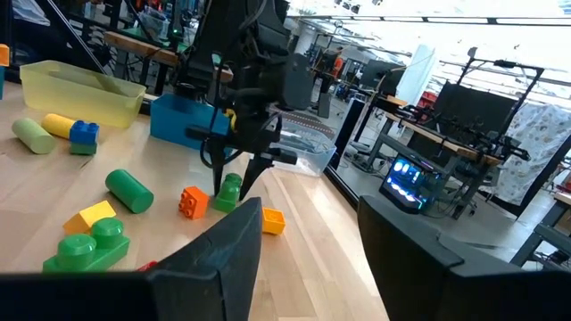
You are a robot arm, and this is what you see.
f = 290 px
For 'the gripper does not have the green block at pixel x=87, y=253 on its ___ side' to be inaccurate in the camera view, which word goes in the blank, right or left?
left

As a diptych made by cutting this image in two, which panel omits the green block at pixel x=87, y=253, left or right?
right

